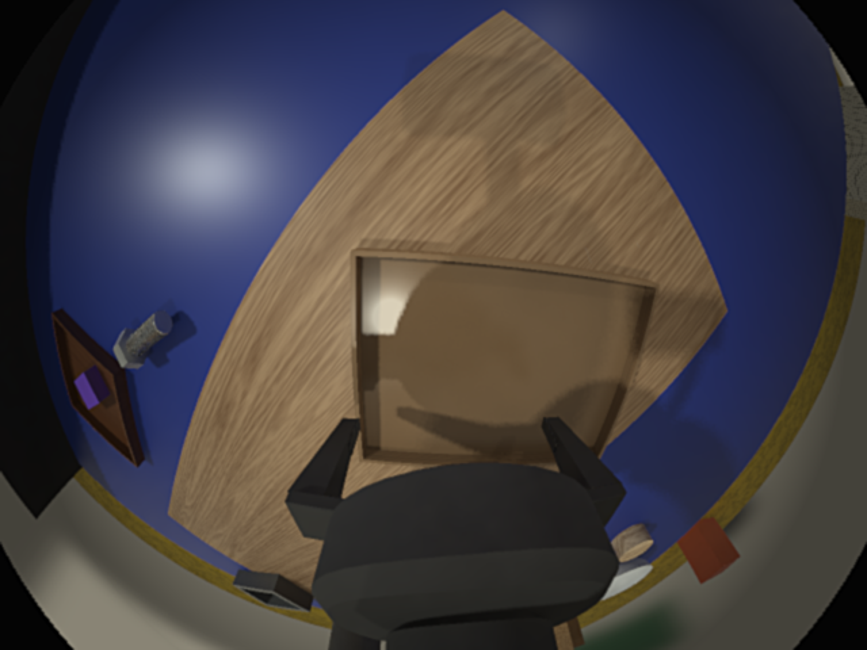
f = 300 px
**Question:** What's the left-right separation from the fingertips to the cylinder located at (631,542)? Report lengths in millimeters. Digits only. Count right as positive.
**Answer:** 199

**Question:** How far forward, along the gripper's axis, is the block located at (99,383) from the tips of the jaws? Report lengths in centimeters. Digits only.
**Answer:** 1.4

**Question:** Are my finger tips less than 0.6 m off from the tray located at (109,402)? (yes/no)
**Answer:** yes

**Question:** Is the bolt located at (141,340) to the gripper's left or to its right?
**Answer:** left

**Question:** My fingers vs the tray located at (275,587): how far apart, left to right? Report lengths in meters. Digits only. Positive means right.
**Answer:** -0.205

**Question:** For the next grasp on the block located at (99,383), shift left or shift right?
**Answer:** left

